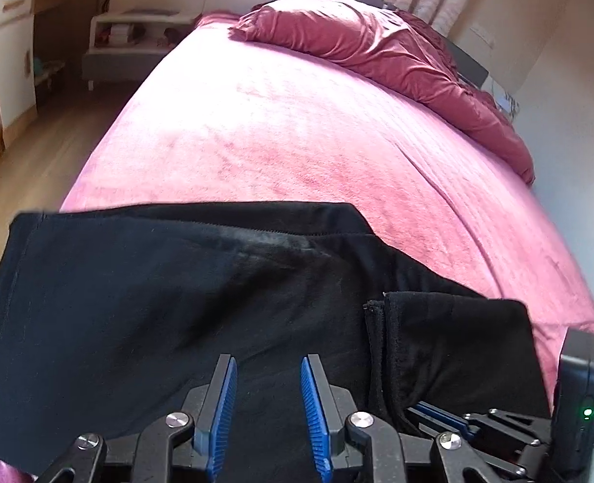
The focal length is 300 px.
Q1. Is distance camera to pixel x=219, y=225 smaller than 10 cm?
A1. No.

